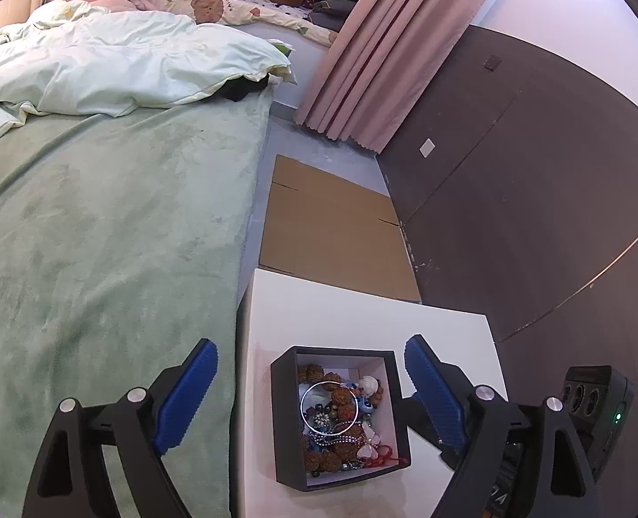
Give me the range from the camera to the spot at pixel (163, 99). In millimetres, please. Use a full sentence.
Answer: The z-distance from the camera to the spot at pixel (163, 99) is 398 millimetres.
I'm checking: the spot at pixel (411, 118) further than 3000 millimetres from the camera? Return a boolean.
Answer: false
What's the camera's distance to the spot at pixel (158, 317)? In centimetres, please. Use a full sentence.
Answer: The camera sees the spot at pixel (158, 317) at a depth of 22.6 centimetres.
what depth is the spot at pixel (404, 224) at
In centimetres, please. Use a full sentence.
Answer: The spot at pixel (404, 224) has a depth from the camera of 138.0 centimetres.
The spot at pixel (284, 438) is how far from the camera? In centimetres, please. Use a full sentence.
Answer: The camera sees the spot at pixel (284, 438) at a depth of 18.5 centimetres.
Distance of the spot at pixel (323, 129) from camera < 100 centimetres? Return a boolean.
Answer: false
